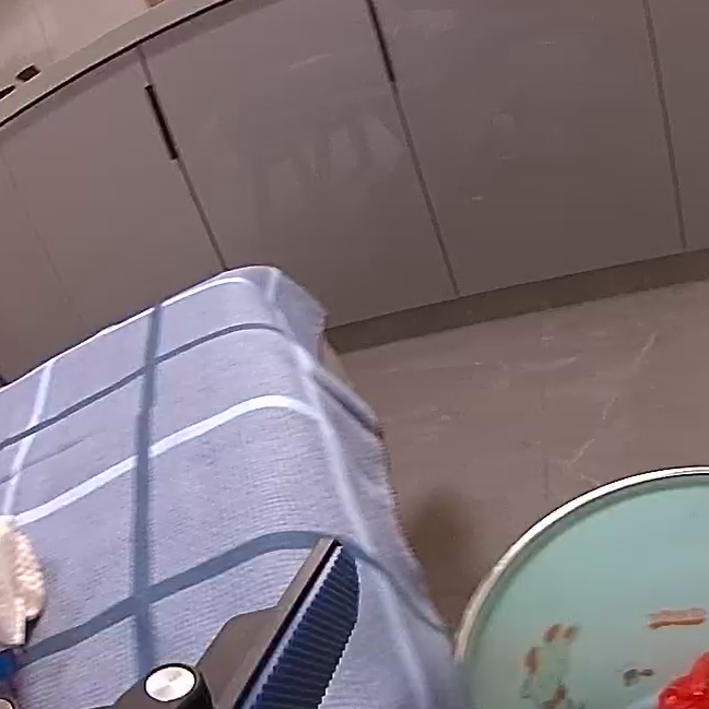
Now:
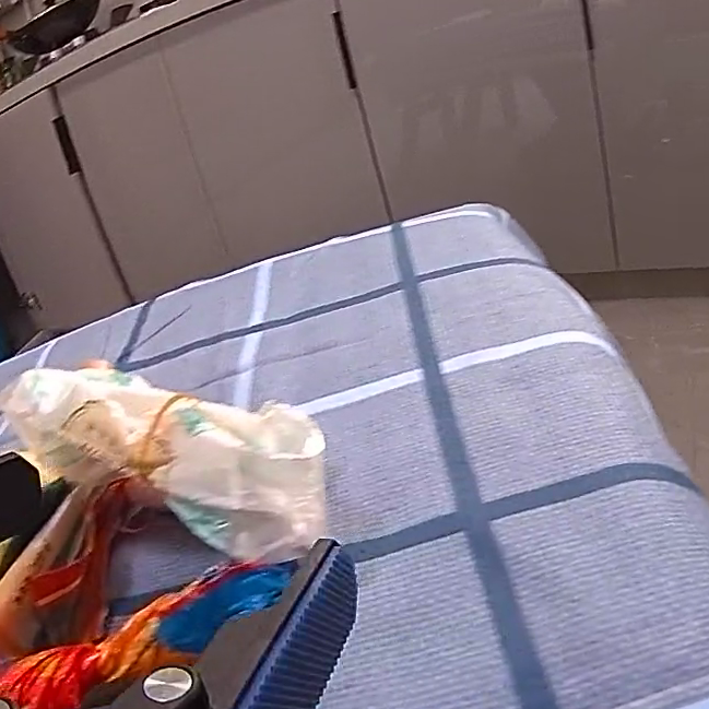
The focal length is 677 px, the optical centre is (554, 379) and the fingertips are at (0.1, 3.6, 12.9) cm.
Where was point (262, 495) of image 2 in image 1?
out of view
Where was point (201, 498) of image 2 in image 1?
out of view
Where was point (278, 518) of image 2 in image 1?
out of view
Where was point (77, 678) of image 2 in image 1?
out of view
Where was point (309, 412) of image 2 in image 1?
[48, 511]
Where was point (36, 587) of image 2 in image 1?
out of view
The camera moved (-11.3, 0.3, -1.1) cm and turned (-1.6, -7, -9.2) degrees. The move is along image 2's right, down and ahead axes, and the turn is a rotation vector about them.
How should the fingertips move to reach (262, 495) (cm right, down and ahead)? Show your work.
Match in image 1: out of view, so can't triangulate
Depth by eye ~ 20.4 cm
Right of the camera ~ -9.5 cm
Down from the camera ~ 3.8 cm
Offset = (right, down, depth) - fingertips = (-9.5, 3.8, 20.4) - (0.1, 3.6, 12.9) = (-9.6, 0.2, 7.5) cm
Is that point where the fingertips would close? no
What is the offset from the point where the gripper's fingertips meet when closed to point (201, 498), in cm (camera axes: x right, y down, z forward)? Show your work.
Match in image 1: out of view, so can't triangulate
Depth by eye ~ 20.5 cm
Right of the camera ~ -12.0 cm
Down from the camera ~ 4.0 cm
Offset = (right, down, depth) - fingertips = (-12.0, 4.0, 20.5) - (0.1, 3.6, 12.9) = (-12.1, 0.4, 7.6) cm
Is that point where the fingertips would close? no
